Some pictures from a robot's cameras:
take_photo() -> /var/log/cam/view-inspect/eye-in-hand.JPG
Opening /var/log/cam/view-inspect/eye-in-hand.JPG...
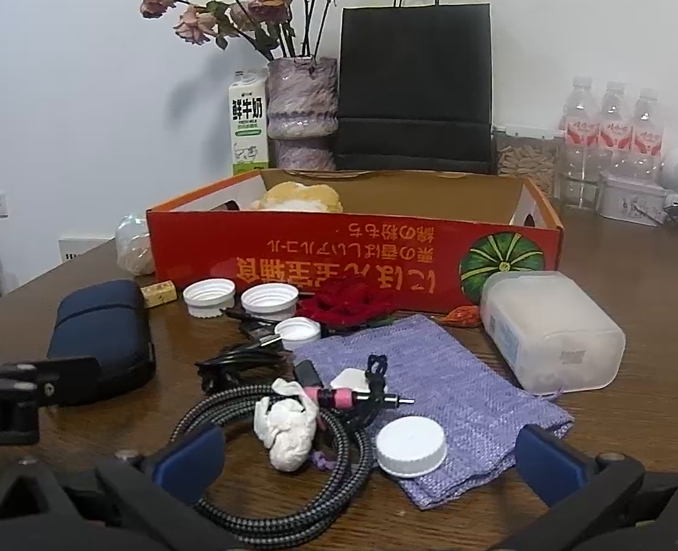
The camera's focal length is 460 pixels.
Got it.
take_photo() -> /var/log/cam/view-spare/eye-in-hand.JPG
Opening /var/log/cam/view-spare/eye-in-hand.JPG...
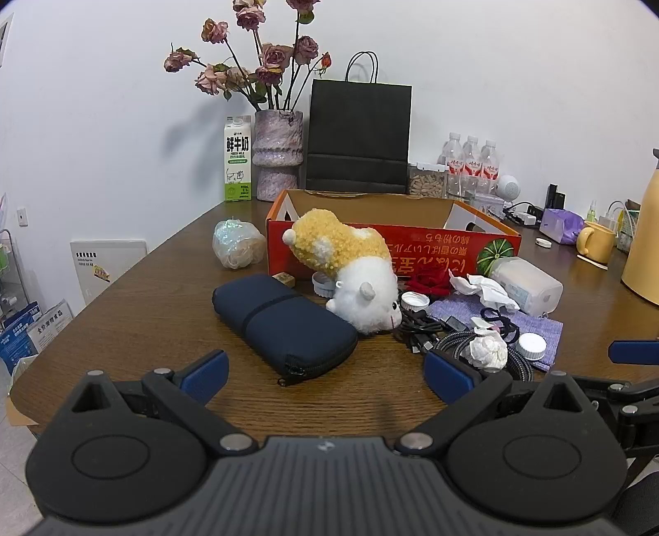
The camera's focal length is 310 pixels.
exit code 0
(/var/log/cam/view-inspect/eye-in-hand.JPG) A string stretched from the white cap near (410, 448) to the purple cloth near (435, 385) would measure 67 mm.
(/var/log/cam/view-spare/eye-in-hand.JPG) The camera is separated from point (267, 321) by 237 mm.
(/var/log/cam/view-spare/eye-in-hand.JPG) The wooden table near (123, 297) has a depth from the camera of 306 mm.
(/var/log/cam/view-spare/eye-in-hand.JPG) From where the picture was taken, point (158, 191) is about 888 mm away.
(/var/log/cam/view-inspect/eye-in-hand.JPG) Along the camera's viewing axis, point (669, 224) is 608 mm out.
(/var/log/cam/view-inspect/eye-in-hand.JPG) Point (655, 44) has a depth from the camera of 598 mm.
